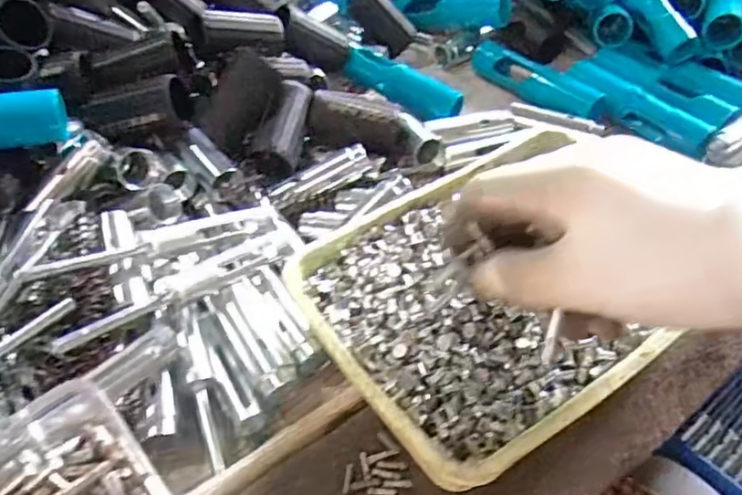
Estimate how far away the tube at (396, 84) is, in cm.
48.3
